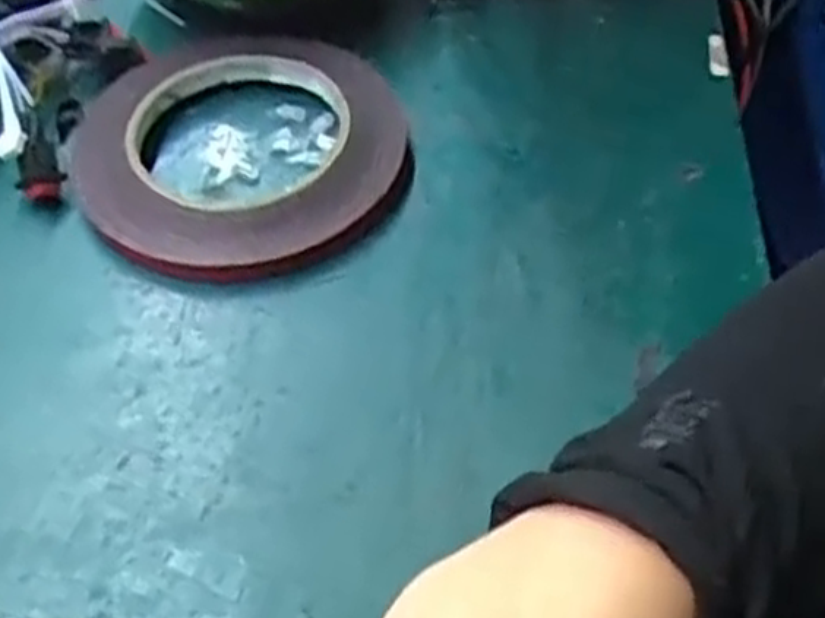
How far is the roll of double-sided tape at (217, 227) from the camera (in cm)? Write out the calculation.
Edge pixels: (66, 159), (410, 159)
Actual size ≈ 13.1 cm
Size in pixels = 410 - 66 = 344 px
Focal length ≈ 1120 px
Depth = focal length · actual size / size in pixels = 1120 · 13.1 / 344 = 42.7 cm
